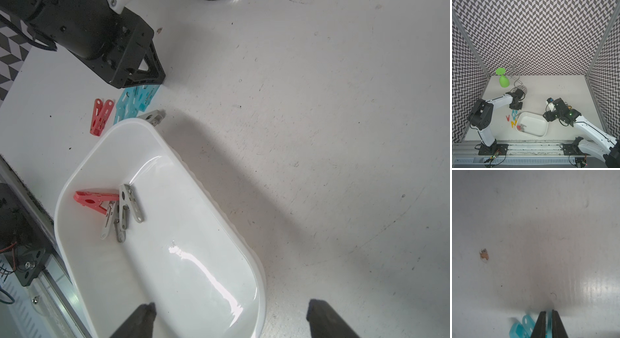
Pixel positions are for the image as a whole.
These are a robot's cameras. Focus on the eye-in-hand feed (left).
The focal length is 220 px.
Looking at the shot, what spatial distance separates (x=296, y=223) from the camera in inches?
8.70

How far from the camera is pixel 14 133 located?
0.396 metres

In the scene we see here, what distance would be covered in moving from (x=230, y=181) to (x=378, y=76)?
0.578 feet

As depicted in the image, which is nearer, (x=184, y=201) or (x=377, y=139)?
(x=377, y=139)

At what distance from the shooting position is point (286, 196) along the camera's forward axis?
229mm

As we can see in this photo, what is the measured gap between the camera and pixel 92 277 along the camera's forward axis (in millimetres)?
225

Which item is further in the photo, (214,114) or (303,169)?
(214,114)

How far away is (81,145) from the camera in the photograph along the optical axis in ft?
1.087

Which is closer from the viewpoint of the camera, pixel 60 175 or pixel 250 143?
pixel 250 143

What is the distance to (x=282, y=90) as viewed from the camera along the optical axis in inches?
10.18

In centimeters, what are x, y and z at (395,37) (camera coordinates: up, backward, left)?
(12.2, -23.9, -16.9)

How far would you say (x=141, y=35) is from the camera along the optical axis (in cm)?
24.0

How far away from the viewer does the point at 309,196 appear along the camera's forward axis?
22.3cm

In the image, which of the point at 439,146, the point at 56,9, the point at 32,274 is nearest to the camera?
the point at 56,9

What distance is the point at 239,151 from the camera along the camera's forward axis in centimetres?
25.5

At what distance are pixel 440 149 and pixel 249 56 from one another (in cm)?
20.8

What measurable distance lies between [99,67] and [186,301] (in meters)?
0.253

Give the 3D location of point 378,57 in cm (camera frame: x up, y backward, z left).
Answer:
(10.4, -23.9, -15.4)

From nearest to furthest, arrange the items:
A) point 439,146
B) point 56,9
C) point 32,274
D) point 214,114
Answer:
point 56,9
point 439,146
point 214,114
point 32,274

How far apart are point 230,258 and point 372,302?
12.7 centimetres

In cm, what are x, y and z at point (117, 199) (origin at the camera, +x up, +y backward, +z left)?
(-3.9, -28.4, 14.4)

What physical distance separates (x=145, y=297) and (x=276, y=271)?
15.3 cm

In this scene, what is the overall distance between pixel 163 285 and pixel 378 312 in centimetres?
20.8
